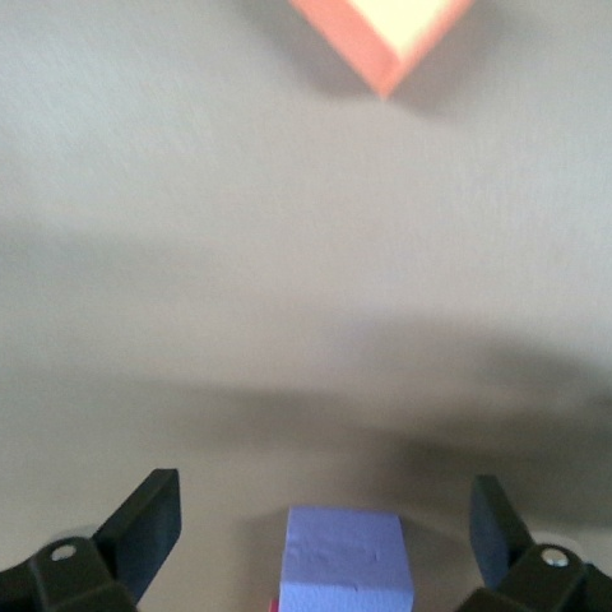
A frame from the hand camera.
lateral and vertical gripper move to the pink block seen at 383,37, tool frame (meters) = right by 0.019 / up by 0.158
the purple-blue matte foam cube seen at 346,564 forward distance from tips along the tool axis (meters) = 0.057
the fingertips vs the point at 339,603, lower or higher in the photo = higher
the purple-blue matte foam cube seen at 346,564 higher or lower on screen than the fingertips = lower
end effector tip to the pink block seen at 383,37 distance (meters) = 0.161
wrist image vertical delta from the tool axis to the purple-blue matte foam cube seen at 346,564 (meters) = down by 0.059
